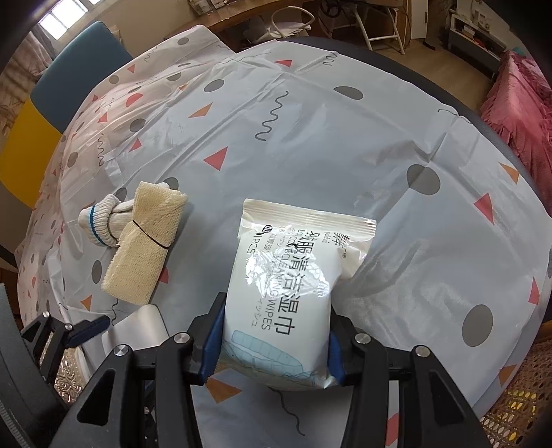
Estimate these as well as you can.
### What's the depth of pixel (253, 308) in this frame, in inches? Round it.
Approximately 4 inches.

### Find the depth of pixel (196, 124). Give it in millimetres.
About 215 millimetres from the camera.

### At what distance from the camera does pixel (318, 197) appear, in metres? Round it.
0.15 metres from the camera.

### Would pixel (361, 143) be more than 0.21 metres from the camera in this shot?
No

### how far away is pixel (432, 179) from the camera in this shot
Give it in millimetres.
I'd estimate 126 millimetres.

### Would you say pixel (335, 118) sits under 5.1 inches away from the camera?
No

